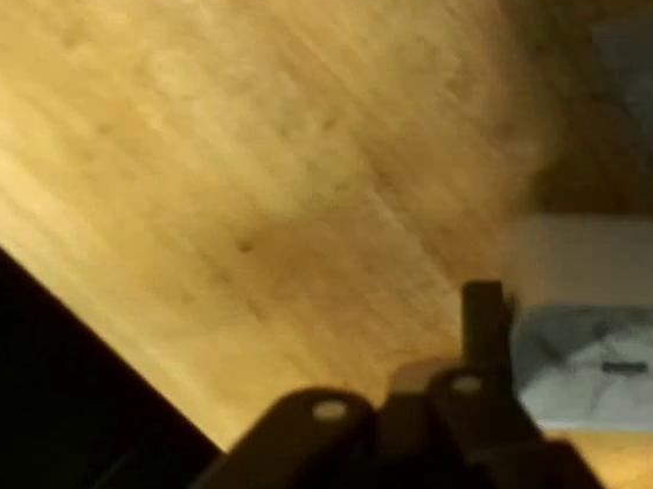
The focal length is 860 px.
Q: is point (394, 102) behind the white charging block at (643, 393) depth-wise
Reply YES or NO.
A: YES
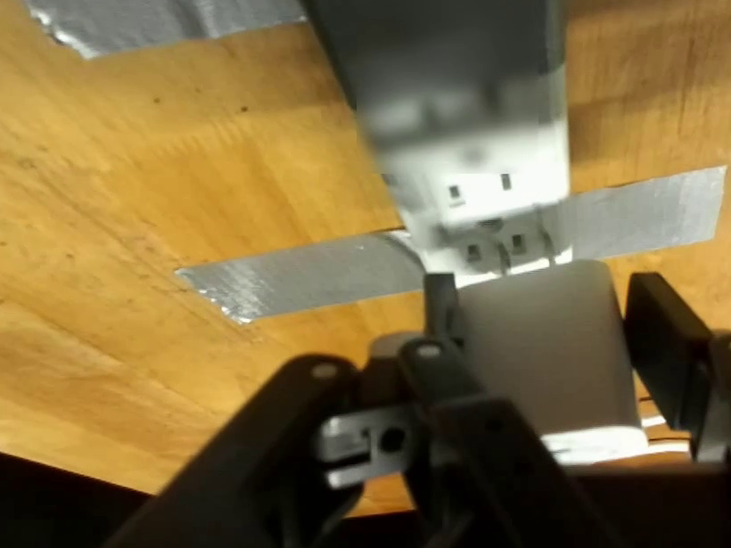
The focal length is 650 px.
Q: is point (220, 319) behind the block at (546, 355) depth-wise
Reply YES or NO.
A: YES
